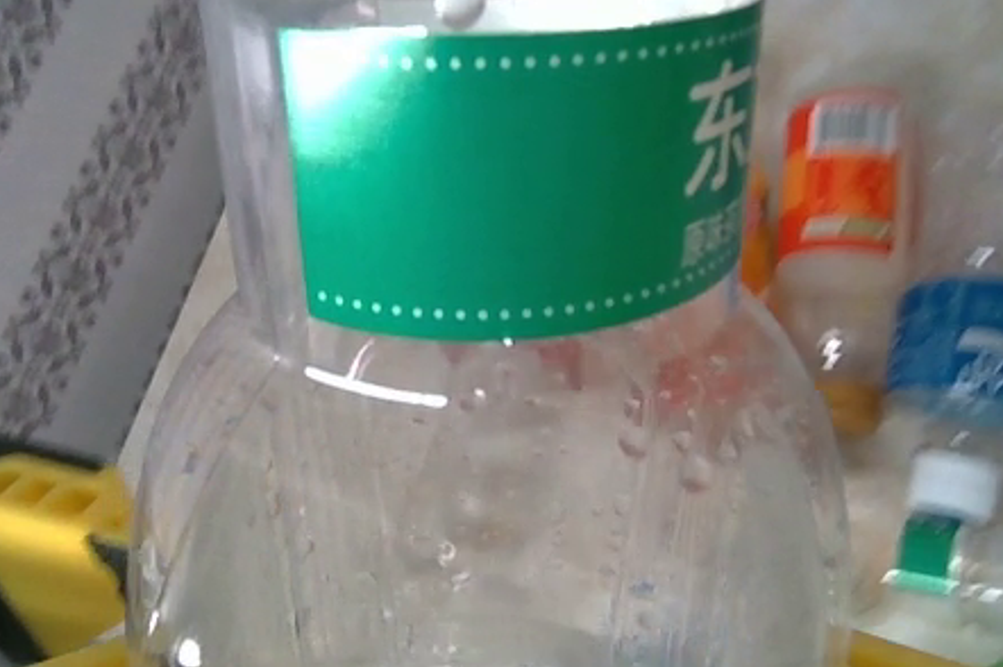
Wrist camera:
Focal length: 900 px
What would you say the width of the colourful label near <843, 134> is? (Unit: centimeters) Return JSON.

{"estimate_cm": 4.7}

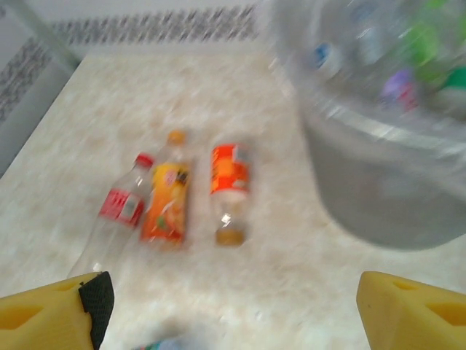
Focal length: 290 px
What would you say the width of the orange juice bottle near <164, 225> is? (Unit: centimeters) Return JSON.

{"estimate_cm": 5.4}

